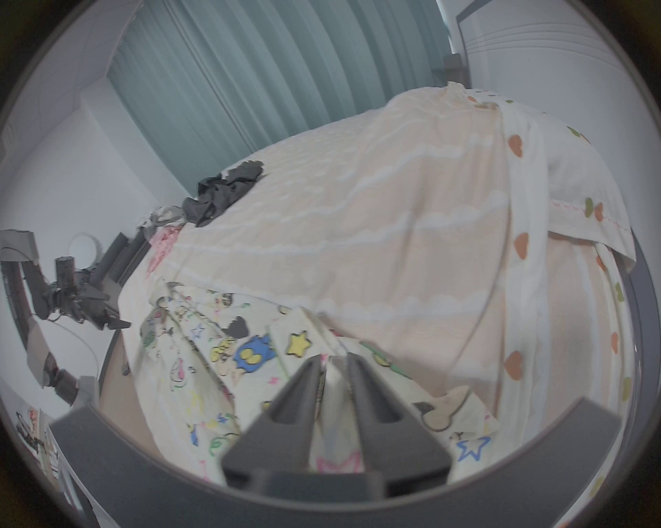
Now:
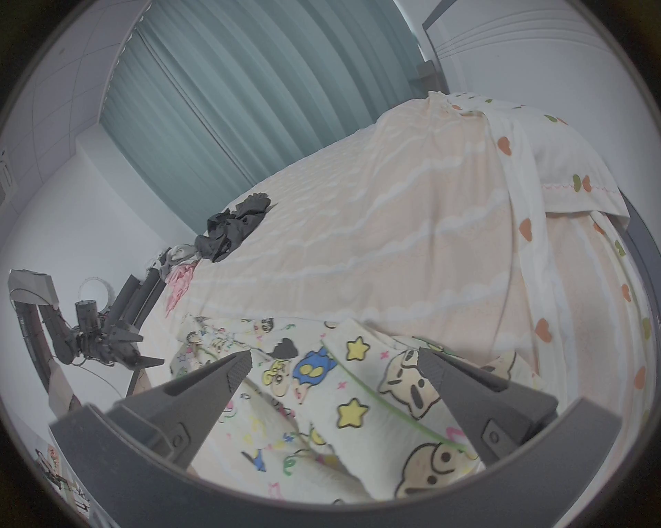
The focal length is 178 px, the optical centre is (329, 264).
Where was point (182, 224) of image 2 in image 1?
[178, 186]
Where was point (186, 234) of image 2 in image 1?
[179, 196]
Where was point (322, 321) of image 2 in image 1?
[277, 305]
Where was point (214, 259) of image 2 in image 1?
[198, 224]
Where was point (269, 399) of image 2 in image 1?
[214, 377]
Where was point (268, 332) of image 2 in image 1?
[227, 307]
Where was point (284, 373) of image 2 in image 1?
[229, 353]
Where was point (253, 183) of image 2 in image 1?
[253, 150]
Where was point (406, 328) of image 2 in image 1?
[360, 329]
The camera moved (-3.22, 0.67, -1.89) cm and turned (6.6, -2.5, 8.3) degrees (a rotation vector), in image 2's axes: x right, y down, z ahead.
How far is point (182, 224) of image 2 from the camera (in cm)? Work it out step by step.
Same point in image 1: (178, 186)
Lens distortion: too large to triangulate
Depth ≈ 219.3 cm
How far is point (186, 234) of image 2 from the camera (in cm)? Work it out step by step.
Same point in image 1: (179, 196)
Lens distortion: too large to triangulate
Depth ≈ 224.5 cm
